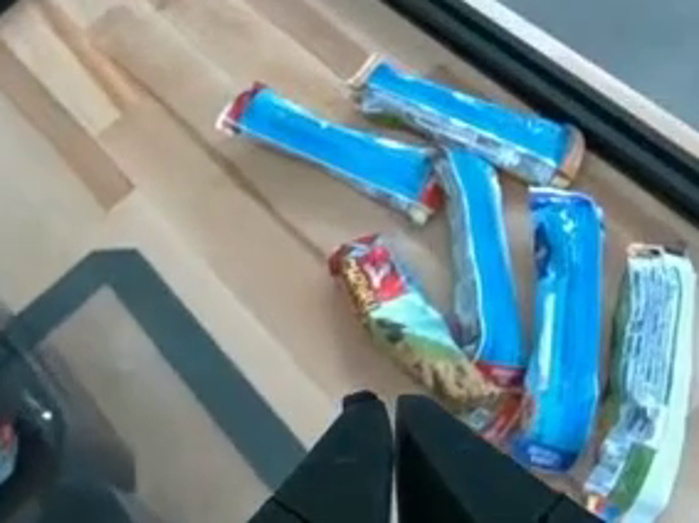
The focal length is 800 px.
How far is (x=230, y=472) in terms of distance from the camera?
0.39 m

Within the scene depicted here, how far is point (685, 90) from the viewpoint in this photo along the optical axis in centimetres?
139.0

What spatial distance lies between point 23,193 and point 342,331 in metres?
0.23

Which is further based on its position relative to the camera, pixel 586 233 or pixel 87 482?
pixel 586 233

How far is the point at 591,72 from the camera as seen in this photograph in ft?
1.43

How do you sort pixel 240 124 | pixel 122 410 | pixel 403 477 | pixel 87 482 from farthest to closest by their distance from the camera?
pixel 240 124, pixel 122 410, pixel 87 482, pixel 403 477

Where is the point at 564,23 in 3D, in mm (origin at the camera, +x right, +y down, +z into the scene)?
(394, -437, 1514)

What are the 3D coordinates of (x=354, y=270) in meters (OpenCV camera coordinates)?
(0.002, 0.005, 0.395)

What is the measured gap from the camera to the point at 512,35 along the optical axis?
0.44m

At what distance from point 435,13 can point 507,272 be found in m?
0.17

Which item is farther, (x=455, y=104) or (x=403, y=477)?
(x=455, y=104)

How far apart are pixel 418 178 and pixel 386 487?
348 mm

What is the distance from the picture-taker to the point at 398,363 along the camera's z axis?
14.83 inches

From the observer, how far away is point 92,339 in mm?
437

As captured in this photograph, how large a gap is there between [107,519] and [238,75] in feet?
0.89

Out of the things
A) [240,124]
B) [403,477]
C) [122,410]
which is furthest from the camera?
[240,124]

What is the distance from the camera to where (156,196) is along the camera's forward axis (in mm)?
470

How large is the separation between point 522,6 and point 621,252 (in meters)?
1.27

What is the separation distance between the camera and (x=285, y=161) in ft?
1.51

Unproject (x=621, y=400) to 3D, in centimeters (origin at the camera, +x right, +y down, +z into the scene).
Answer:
(11.6, 6.0, 34.4)

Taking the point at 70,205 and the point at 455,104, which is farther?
the point at 70,205

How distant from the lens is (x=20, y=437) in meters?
0.42

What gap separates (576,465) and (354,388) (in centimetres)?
10.8
